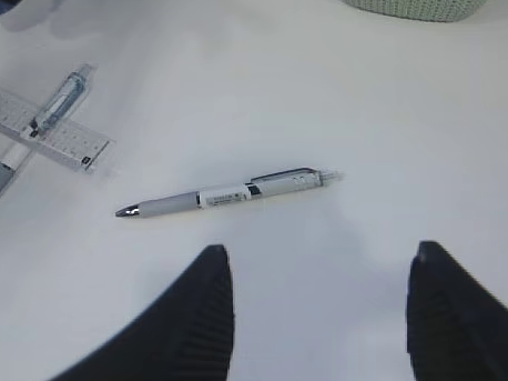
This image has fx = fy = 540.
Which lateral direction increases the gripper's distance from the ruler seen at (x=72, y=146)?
right

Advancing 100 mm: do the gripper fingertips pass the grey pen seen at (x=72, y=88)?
no

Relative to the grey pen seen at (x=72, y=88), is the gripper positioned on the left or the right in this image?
right

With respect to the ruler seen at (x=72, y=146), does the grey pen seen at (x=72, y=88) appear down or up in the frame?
up

